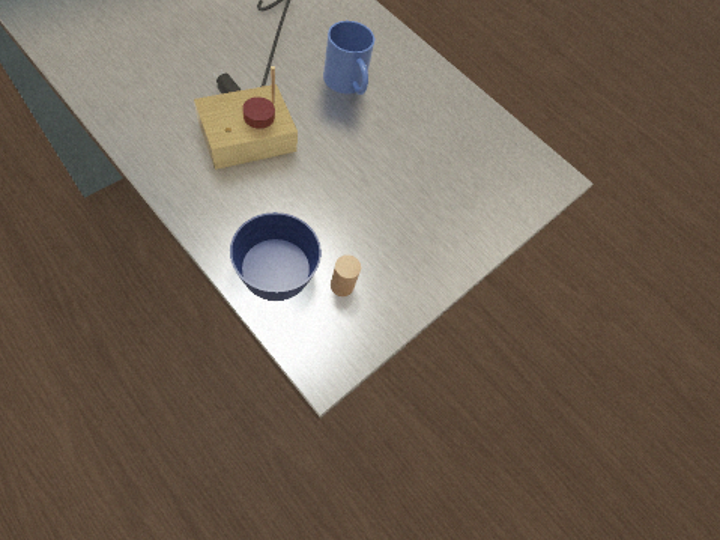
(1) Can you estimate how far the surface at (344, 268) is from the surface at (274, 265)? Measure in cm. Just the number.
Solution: 10.5
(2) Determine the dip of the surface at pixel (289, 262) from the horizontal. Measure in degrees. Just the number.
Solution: 0
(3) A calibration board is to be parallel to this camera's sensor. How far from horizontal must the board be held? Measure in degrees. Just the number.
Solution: 29
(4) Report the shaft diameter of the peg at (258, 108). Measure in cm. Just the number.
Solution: 4.6
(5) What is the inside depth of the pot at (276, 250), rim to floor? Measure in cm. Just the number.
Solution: 4.7
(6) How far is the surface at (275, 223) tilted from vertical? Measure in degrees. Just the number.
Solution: 11
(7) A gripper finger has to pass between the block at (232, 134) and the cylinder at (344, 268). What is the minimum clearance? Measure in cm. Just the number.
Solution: 21.9
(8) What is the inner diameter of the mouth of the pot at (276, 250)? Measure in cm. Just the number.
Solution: 10.8
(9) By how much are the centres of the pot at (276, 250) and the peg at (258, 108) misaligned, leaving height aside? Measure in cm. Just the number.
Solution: 23.2
